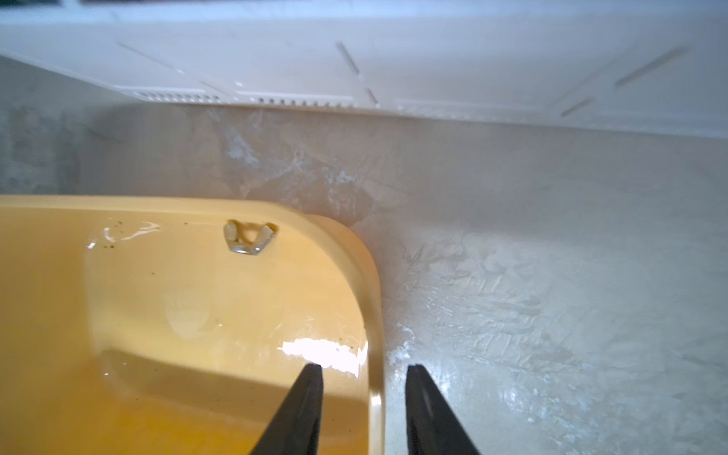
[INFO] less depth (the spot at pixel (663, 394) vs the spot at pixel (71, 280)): spot at pixel (663, 394)
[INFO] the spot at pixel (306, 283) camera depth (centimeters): 17.0
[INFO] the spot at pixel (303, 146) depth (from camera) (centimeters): 16.4
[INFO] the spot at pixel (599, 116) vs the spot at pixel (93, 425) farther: spot at pixel (93, 425)
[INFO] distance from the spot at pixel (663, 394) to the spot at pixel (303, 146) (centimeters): 22.5
